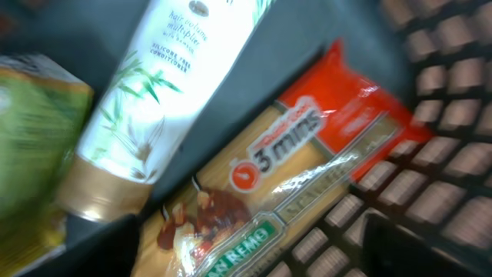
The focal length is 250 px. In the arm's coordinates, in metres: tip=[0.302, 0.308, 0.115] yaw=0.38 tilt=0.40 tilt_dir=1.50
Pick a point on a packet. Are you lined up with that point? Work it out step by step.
Packet: at (254, 199)
Where the gripper would land: (227, 182)
Error right in the image ≈ 0.016 m
Error up in the image ≈ -0.011 m
Image right, in the arm's axes = (cos(yaw), sin(yaw)) = (cos(0.38), sin(0.38)) = (0.929, 0.371)
Image up, in the arm's axes = (-sin(yaw), cos(yaw)) = (-0.371, 0.929)
Move = error right * image right + error up * image up = 0.016 * (0.929, 0.371) + (-0.011) * (-0.371, 0.929) = (0.019, -0.004) m
Goal = tip + move = (0.302, 0.308) + (0.019, -0.004) = (0.321, 0.304) m
Distance to move = sqrt(0.019^2 + (-0.004)^2) = 0.019 m
Lined up (within 0.02 m)? 0.019 < 0.02, so yes
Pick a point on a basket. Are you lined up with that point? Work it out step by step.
Basket: at (426, 188)
Where the gripper would land: (227, 182)
Error right in the image ≈ 0.117 m
Error up in the image ≈ -0.001 m
Image right, in the arm's axes = (cos(yaw), sin(yaw)) = (cos(0.38), sin(0.38)) = (0.929, 0.371)
Image up, in the arm's axes = (-sin(yaw), cos(yaw)) = (-0.371, 0.929)
Move = error right * image right + error up * image up = 0.117 * (0.929, 0.371) + (-0.001) * (-0.371, 0.929) = (0.109, 0.042) m
Goal = tip + move = (0.302, 0.308) + (0.109, 0.042) = (0.411, 0.350) m
Distance to move = sqrt(0.109^2 + 0.042^2) = 0.117 m
Lined up (within 0.02 m)? 0.117 >= 0.02, so no
